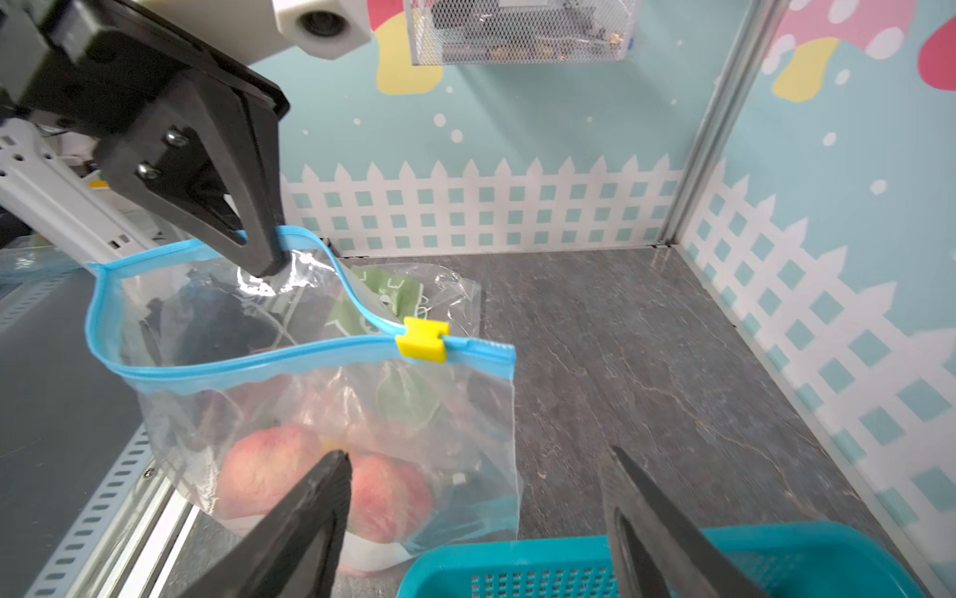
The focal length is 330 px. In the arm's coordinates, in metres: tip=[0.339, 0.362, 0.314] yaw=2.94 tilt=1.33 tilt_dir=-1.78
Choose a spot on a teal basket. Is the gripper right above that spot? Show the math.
Teal basket: pixel (818, 559)
Going straight down, the gripper lands: below the picture
Gap right in the picture ≈ 0.262 m
Gap up in the picture ≈ 0.030 m
Picture right, in the arm's axes = (cos(yaw), sin(yaw)) = (cos(2.94), sin(2.94)) = (-0.980, 0.200)
Picture up, in the arm's axes = (-sin(yaw), cos(yaw)) = (-0.200, -0.980)
Move = gap right × picture right + gap up × picture up = 0.262 × (-0.980, 0.200) + 0.030 × (-0.200, -0.980) = (-0.263, 0.023) m
Target = tip + move = (0.339, 0.362) + (-0.263, 0.023) = (0.076, 0.385) m
Length of the move = √((-0.263)² + 0.023²) = 0.264 m
Lined up (within 0.02 m)? 0.264 ≥ 0.02, so no
